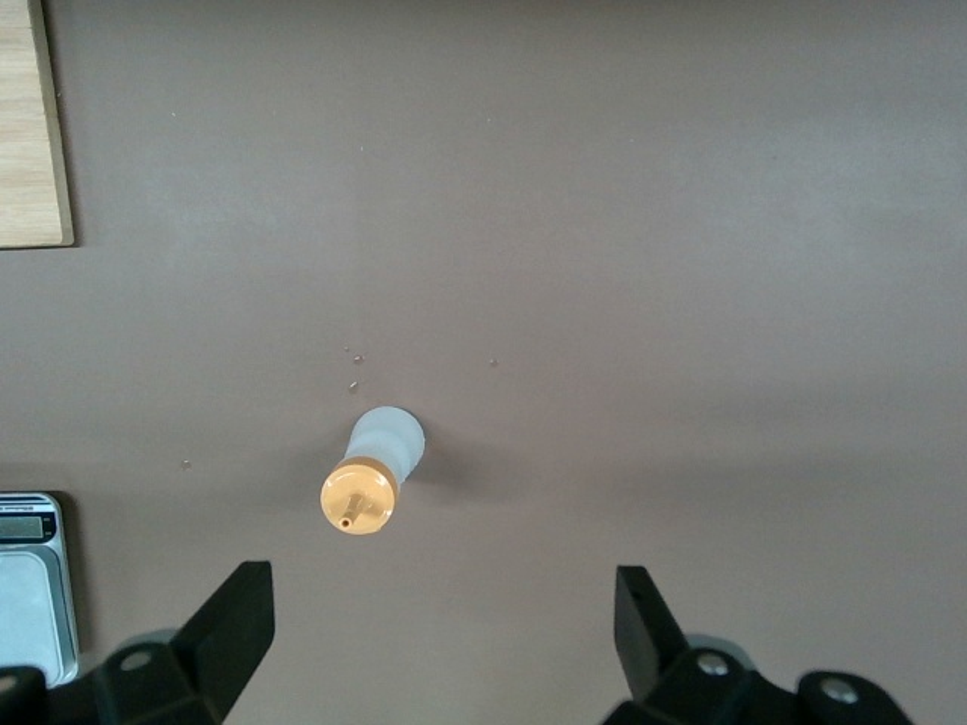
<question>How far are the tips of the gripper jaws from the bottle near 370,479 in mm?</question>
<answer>From the end effector fingertips to the bottle near 370,479 it is 257 millimeters.</answer>
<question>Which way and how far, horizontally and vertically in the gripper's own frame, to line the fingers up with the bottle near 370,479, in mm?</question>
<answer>The in-plane displacement from the gripper axis to the bottle near 370,479 amounts to 69 millimeters to the left and 49 millimeters down.</answer>
